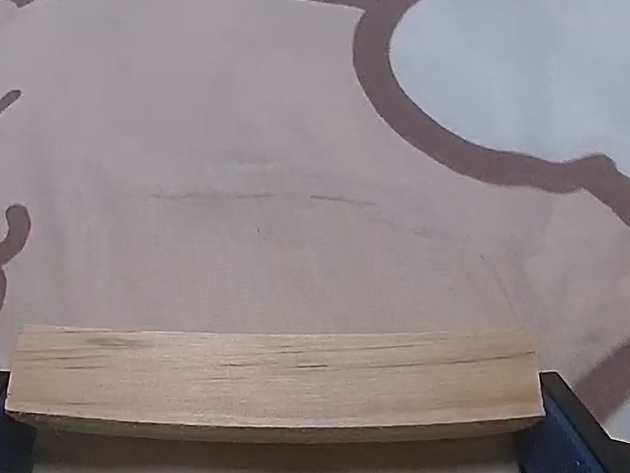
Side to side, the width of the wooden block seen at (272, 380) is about 1.9 cm.
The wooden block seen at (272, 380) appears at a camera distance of 10.1 cm.
